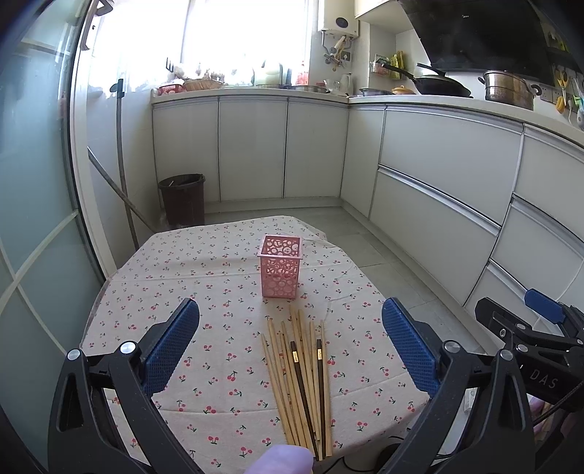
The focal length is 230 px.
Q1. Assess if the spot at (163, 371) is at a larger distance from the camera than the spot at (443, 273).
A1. No

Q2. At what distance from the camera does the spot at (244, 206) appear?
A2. 1.42 meters

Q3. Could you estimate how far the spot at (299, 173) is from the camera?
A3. 1.39 meters

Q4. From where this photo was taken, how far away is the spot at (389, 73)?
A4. 1.28 meters

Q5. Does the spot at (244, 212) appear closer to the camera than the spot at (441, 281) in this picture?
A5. No

